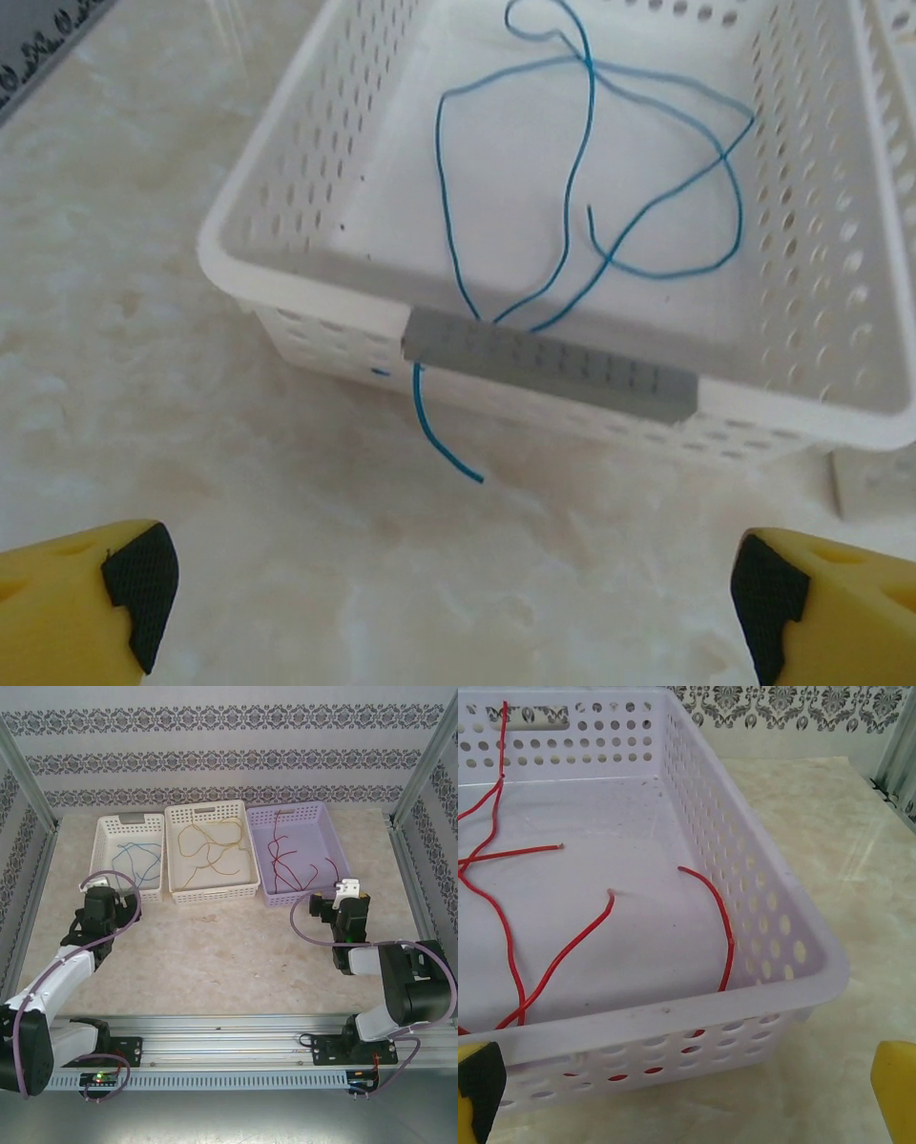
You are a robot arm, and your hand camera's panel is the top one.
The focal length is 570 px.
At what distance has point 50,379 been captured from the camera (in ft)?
0.73

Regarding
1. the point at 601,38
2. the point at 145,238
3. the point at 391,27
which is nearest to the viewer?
the point at 145,238

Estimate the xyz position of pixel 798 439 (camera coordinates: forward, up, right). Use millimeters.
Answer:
(161, -26, 101)

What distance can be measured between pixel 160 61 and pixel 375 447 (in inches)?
9.91

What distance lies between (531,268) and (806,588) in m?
0.20

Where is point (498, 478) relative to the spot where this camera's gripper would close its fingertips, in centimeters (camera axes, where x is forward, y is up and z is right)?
(12.4, -1.6, 1.9)

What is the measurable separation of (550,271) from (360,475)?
0.12m

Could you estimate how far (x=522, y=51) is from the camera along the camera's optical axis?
1.074 ft

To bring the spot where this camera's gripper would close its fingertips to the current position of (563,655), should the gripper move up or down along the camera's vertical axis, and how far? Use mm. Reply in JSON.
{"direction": "down", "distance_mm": 71}

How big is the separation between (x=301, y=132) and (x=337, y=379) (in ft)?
0.31

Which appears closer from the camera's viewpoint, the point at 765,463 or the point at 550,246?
the point at 765,463

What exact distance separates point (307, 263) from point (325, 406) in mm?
62

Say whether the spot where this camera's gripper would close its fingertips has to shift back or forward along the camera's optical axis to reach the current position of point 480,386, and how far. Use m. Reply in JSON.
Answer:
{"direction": "forward", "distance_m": 0.104}

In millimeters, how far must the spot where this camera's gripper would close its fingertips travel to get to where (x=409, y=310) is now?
74

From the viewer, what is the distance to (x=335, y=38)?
0.21 metres

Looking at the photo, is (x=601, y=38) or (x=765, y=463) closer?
(x=765, y=463)

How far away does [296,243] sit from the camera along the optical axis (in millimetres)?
220

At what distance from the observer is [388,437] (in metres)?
0.22

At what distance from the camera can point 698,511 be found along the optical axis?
218 millimetres

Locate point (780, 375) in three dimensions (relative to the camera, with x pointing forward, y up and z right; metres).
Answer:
(0.215, -0.011, 0.128)

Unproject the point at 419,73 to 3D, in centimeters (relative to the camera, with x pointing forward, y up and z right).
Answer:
(31.3, 15.4, -1.7)

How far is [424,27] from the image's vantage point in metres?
0.33

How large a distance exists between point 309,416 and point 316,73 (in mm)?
129

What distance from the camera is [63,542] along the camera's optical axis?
83 millimetres

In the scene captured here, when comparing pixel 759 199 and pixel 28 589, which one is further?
pixel 759 199

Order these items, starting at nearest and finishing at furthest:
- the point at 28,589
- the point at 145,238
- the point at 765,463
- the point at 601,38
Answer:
the point at 28,589
the point at 765,463
the point at 145,238
the point at 601,38

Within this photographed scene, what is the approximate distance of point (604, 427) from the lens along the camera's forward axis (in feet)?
0.68
